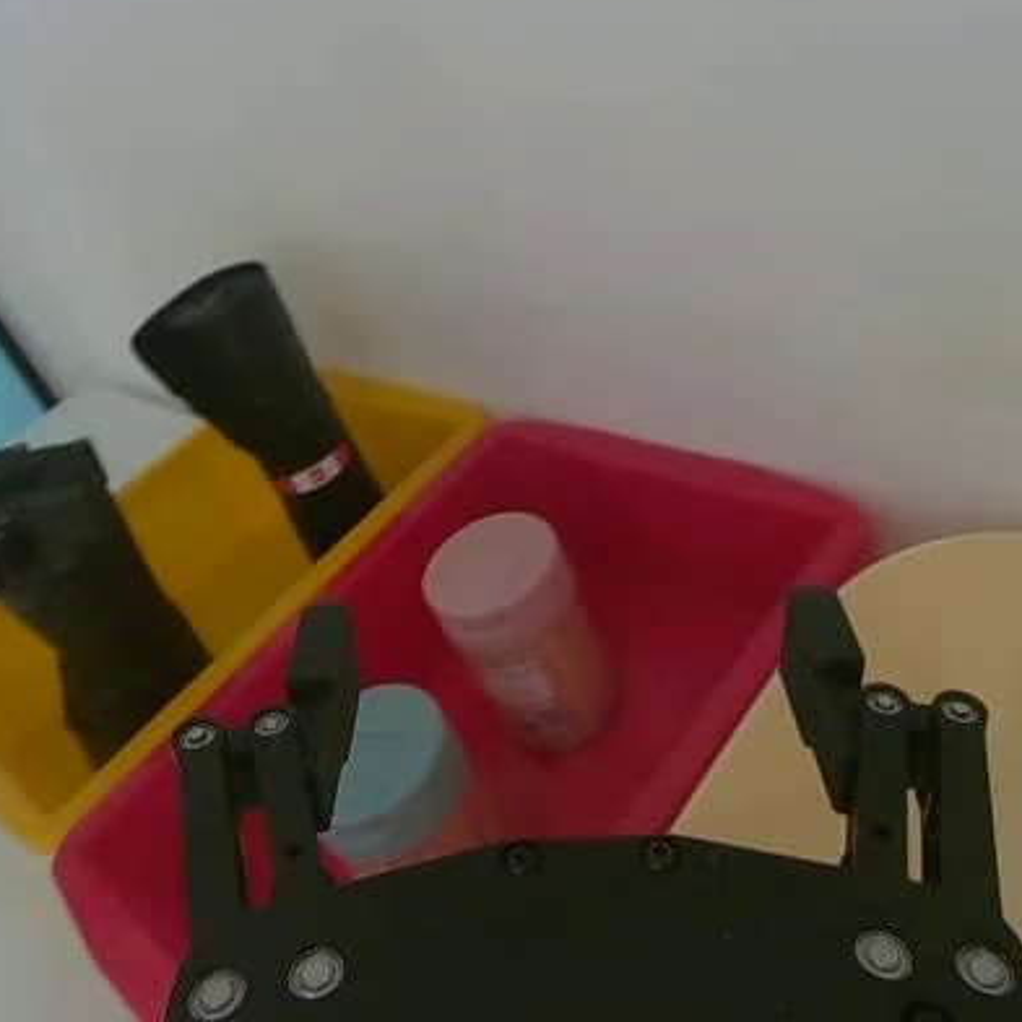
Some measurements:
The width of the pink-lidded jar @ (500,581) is 4 centimeters.
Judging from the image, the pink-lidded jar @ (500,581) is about 9 centimeters long.
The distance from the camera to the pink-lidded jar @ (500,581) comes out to 35 centimeters.
